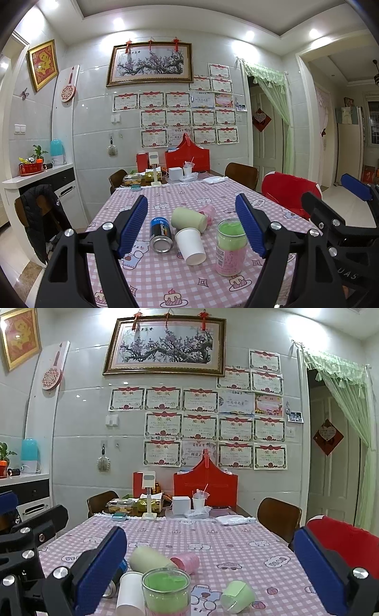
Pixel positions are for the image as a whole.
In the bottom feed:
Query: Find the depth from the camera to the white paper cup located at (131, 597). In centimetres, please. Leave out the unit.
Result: 31.9
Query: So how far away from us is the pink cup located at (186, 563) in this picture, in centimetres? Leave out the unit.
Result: 49.2
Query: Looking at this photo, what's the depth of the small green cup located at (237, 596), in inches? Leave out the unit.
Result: 13.2
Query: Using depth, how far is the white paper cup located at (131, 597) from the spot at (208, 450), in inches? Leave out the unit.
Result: 52.3
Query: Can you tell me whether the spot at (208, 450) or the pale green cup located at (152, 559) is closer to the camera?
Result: pale green cup located at (152, 559)
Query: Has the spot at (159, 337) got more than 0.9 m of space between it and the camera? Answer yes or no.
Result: Yes
